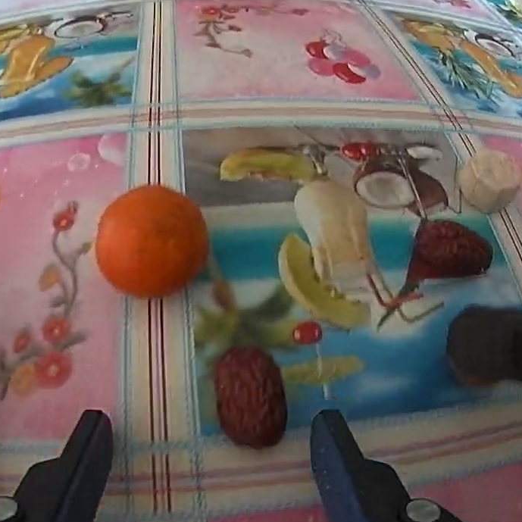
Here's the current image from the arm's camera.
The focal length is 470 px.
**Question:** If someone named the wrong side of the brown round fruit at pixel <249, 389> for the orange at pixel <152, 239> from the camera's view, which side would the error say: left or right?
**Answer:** right

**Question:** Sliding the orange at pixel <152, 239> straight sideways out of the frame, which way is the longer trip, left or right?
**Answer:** right

